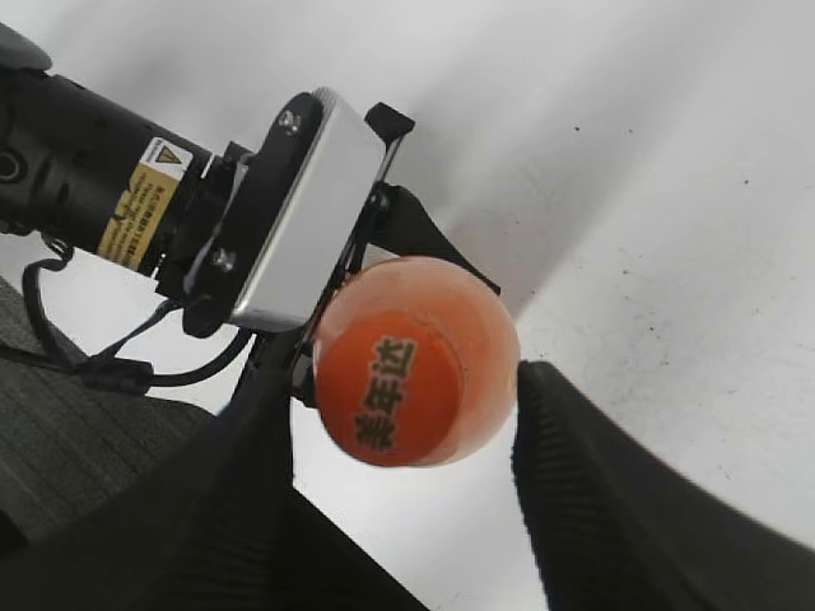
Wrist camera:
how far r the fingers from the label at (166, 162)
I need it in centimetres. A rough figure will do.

15 centimetres

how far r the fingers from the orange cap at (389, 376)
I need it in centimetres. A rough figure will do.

1 centimetre

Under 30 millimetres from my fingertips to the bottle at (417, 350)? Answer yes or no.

Yes

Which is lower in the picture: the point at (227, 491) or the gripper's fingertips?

The point at (227, 491)

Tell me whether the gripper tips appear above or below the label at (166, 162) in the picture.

Below

